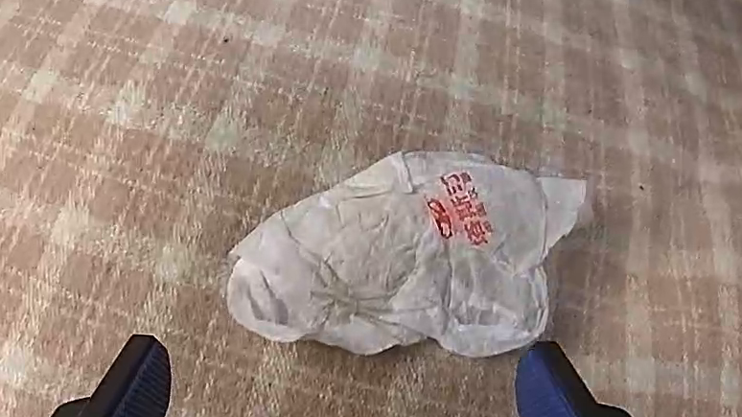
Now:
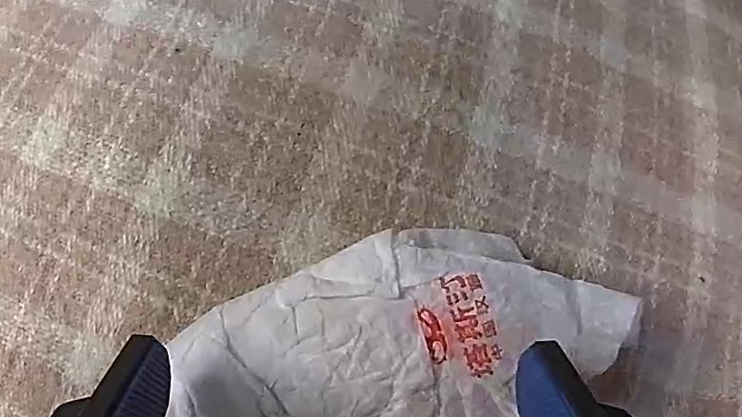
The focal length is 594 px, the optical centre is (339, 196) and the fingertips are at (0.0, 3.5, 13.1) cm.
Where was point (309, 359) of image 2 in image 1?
[352, 238]
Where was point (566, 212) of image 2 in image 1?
[527, 142]
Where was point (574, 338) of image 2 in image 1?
[544, 211]
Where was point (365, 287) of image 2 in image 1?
[387, 187]
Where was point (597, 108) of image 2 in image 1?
[544, 71]
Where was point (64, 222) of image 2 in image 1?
[149, 163]
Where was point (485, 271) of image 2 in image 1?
[472, 170]
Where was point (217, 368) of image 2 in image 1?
[284, 250]
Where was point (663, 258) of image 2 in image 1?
[608, 173]
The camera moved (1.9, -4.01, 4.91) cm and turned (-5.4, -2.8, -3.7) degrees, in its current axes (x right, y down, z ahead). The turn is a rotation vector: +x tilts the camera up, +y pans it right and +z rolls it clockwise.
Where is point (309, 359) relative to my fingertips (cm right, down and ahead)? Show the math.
Match in image 1: (352, 238)
Lens distortion: small
Without the rotation = (352, 238) rotated by (5.4, 2.8, 3.7) degrees = (380, 184)
Parallax in y = 184 - 359 = -175 px
Pixels from centre = 184 - 196 = -12 px
Depth = (focal length * move down - pixels from centre * move ahead) / parallax = (594 * (-4.01) - (-12) * 4.91) / (-175) = (-2381.94 - (-58.92)) / (-175) = -2323.02 / (-175) = 13.3 cm
Right of the camera = (x - centre x) * depth / focal length = (309 - 339) * 13.3 / 594 = -0.7 cm
Down from the camera = (y - centre y) * depth / focal length = (359 - 196) * 13.3 / 594 = 3.6 cm
Offset = (right, down, depth) - fingertips = (-0.7, 3.6, 13.3) - (0.0, 3.5, 13.1) = (-0.7, 0.1, 0.2) cm
Between the fingers? yes
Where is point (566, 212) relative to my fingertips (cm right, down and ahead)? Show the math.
Match in image 1: (527, 142)
Lens distortion: small
Without the rotation = (527, 142) rotated by (5.4, 2.8, 3.7) degrees = (567, 97)
Parallax in y = 97 - 212 = -115 px
Pixels from centre = 97 - 196 = -99 px
Depth = (focal length * move down - pixels from centre * move ahead) / parallax = (594 * (-4.01) - (-99) * 4.91) / (-115) = (-2381.94 - (-486.09)) / (-115) = -1895.85 / (-115) = 16.5 cm
Right of the camera ≈ 6.6 cm
Down from the camera ≈ 0.5 cm
Offset = (right, down, depth) - fingertips = (6.6, 0.5, 16.5) - (0.0, 3.5, 13.1) = (6.6, -3.0, 3.4) cm
Between the fingers? no
